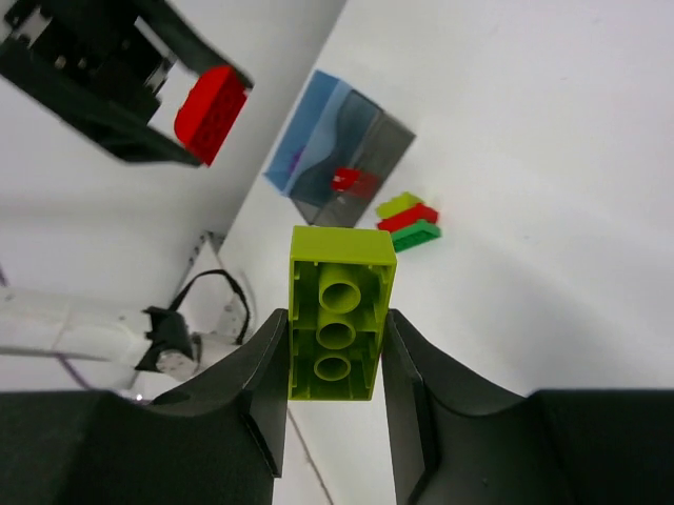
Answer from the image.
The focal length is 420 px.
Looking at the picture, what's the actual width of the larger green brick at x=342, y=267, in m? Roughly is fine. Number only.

0.03

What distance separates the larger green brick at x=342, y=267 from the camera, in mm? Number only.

129

